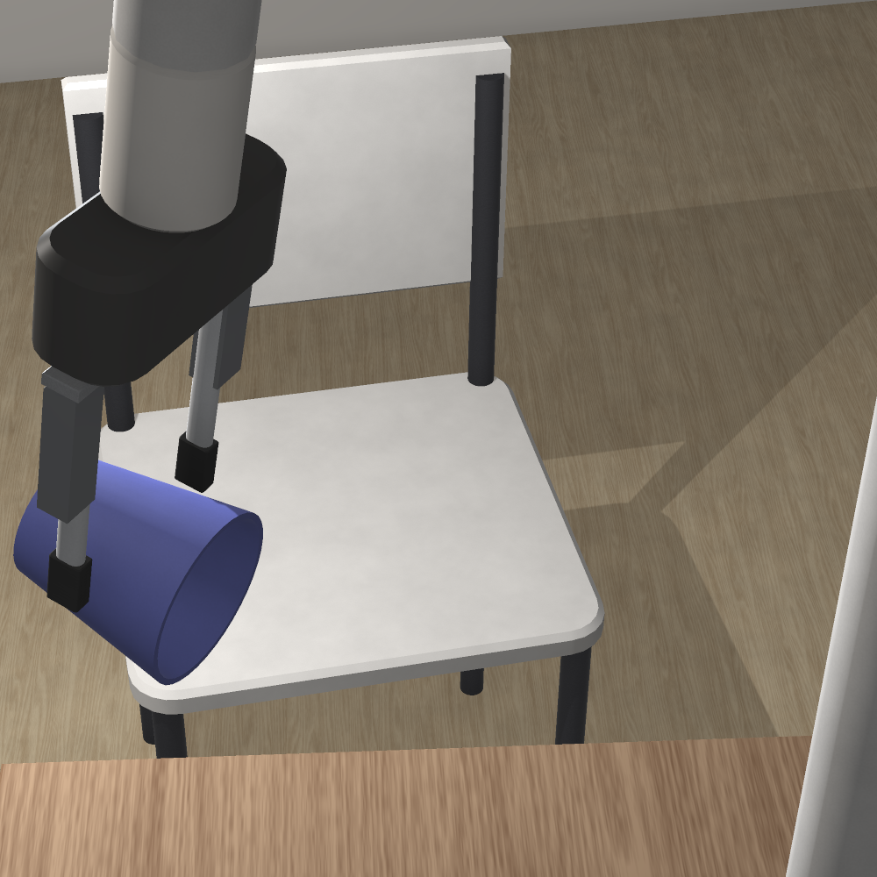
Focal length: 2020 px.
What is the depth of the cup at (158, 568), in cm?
86.1
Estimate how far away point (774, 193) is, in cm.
333.7
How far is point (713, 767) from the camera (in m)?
1.160
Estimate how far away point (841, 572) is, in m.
2.600
